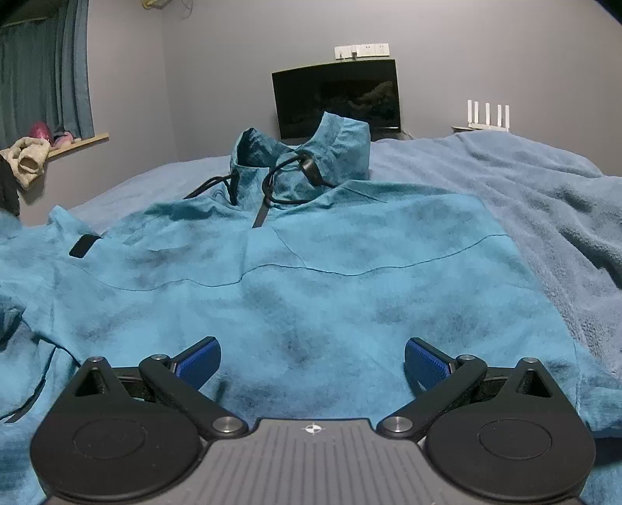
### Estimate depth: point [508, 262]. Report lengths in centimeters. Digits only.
22.8

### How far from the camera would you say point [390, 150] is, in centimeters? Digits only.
78.9

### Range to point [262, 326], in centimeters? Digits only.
22.8

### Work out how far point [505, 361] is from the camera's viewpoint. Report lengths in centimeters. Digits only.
14.6

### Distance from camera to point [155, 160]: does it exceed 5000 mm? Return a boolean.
False

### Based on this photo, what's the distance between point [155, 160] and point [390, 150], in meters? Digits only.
2.162

